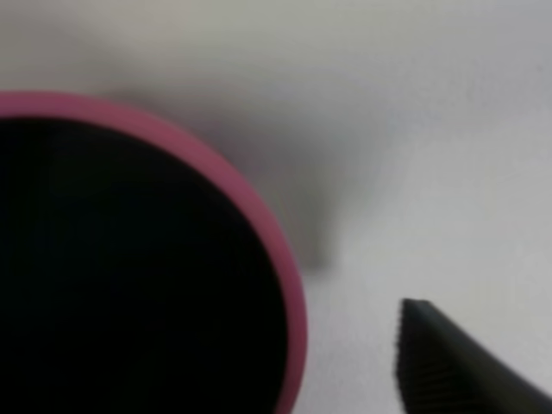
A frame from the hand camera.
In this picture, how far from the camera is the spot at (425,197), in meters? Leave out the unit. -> 0.153
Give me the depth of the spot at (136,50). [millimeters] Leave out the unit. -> 135
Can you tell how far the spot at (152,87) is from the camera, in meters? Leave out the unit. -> 0.137
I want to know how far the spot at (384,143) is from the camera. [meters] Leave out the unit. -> 0.148
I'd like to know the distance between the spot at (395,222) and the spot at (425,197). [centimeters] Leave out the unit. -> 1.1
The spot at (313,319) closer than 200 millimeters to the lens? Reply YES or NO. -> YES.
